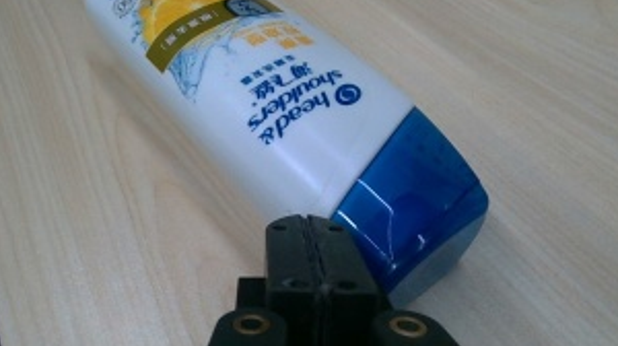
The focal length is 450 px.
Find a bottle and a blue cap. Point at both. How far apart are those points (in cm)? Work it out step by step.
Bottle: pixel (330, 151), depth ≈ 11.4 cm
Blue cap: pixel (413, 209), depth ≈ 10.5 cm
Gap in the image plane ≈ 2.3 cm
Depth gap = 11.4 - 10.5 = 0.9 cm
Straight-line distance = sqrt(gap in the image plane^2 + depth gap^2) = sqrt(2.3^2 + 0.9^2) = 2.5 cm
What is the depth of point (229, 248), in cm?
14.4
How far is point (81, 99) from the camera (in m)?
0.19
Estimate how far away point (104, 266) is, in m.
0.15
